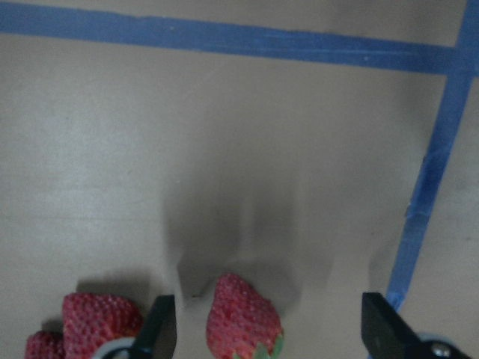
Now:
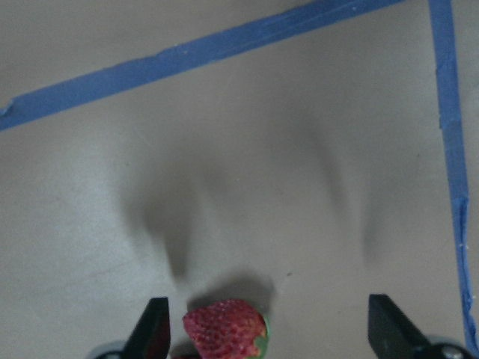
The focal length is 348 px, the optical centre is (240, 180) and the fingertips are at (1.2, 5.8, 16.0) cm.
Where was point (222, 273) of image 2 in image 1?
[126, 267]
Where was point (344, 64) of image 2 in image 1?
[333, 110]
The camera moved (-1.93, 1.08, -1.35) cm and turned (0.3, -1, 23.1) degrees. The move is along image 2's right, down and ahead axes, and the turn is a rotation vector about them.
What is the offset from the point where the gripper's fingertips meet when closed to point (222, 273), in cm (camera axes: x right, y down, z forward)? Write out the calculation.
Same point in image 1: (126, 267)
Lens distortion: small
With the camera's turn undone = (126, 267) rotated by (-0.3, 1, -23.1) degrees = (176, 305)
Disparity in x = 176 − 222 = -46 px
Pixels from centre = 176 − 240 = -64 px
Depth = (focal length × move right − pixels from centre × move ahead) / disparity = (348 × (-1.93) − (-64) × (-1.35)) / (-46) = (-671.64 − 86.4) / (-46) = -758.04 / (-46) = 16.5 cm
Right of the camera = (x − centre x) × depth / focal length = (222 − 240) × 16.5 / 348 = -0.9 cm
Down from the camera = (y − centre y) × depth / focal length = (273 − 180) × 16.5 / 348 = 4.4 cm
From the fingertips = (right, down, depth) − fingertips = (-0.9, 4.4, 16.5) − (1.2, 5.8, 16.0) = (-2.1, -1.4, 0.5) cm
Between the fingers? maybe
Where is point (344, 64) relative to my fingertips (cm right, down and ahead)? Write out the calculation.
Same point in image 1: (333, 110)
Lens distortion: small
With the camera's turn undone = (333, 110) rotated by (-0.3, 1, -23.1) degrees = (305, 79)
Disparity in x = 305 − 344 = -39 px
Pixels from centre = 305 − 240 = 65 px
Depth = (focal length × move right − pixels from centre × move ahead) / disparity = (348 × (-1.93) − 65 × (-1.35)) / (-39) = (-671.64 − (-87.75)) / (-39) = -583.89 / (-39) = 15.0 cm
Right of the camera = (x − centre x) × depth / focal length = (344 − 240) × 15.0 / 348 = 4.5 cm
Down from the camera = (y − centre y) × depth / focal length = (64 − 180) × 15.0 / 348 = -5.0 cm
From the fingertips = (right, down, depth) − fingertips = (4.5, -5.0, 15.0) − (1.2, 5.8, 16.0) = (3.3, -10.8, -1.0) cm
Between the fingers? no
